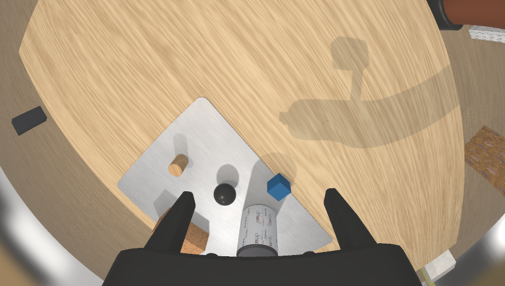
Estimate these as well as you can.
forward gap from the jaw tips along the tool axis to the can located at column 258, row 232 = 141 mm.
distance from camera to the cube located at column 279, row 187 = 351 mm.
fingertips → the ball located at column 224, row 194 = 242 mm.
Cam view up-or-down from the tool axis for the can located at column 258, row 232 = Down.
